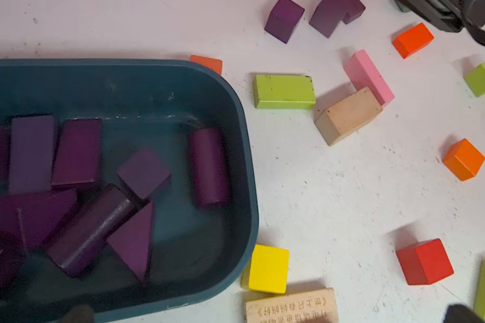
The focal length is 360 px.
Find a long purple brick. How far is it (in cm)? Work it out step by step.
Position in the image: (73, 252)
Opposite edges: (75, 215), (105, 242)
Size in the image = sqrt((105 - 75)**2 + (242 - 215)**2) = 40 px
True size ~ 2.7 cm
Depth = focal length * true size / size in the image = 360 * 2.7 / 40 = 24.3 cm
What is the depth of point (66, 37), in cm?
33.4
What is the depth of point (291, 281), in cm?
30.0
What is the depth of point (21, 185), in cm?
25.9
